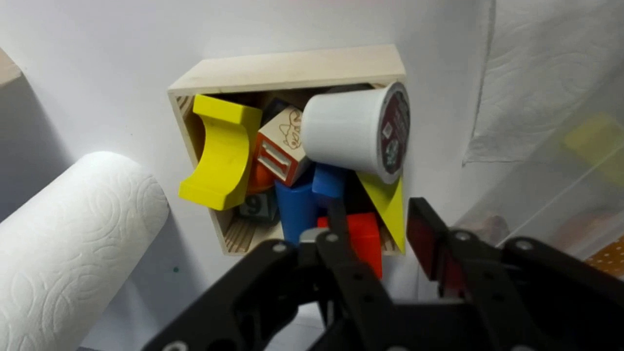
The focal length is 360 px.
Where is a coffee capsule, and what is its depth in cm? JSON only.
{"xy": [346, 129], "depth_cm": 16.4}
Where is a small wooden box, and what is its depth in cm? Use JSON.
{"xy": [293, 70], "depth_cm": 20.1}
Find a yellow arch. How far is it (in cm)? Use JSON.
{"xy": [221, 151], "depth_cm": 21.0}
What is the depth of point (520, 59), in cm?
22.5
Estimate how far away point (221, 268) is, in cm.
36.8
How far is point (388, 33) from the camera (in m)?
0.226
